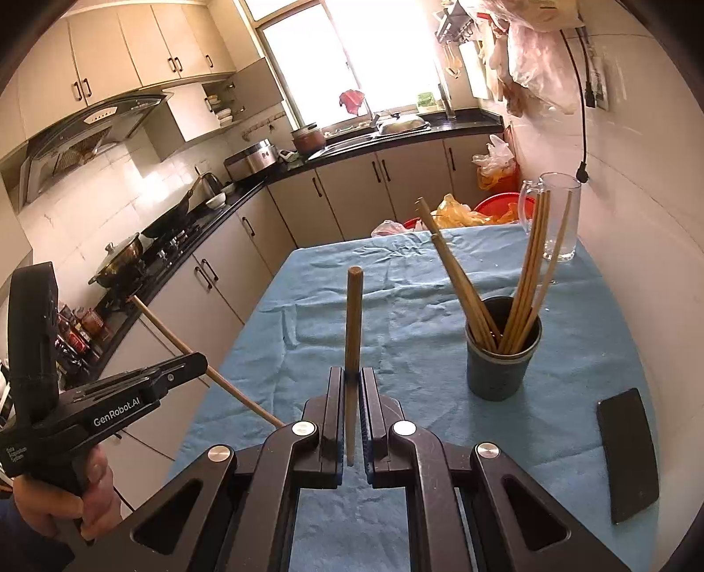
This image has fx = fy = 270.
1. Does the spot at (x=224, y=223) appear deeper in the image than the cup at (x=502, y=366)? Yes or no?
yes
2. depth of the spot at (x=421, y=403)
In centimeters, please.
roughly 30.1 centimetres
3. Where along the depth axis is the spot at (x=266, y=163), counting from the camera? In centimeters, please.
roughly 152.9 centimetres
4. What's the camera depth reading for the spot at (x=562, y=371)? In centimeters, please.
roughly 25.5 centimetres
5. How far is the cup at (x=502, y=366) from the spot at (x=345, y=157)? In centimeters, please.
roughly 141.4 centimetres
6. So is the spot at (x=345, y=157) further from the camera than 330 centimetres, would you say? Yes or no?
no
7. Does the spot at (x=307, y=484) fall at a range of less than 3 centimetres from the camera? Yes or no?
no
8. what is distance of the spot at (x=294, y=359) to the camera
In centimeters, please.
roughly 41.9 centimetres
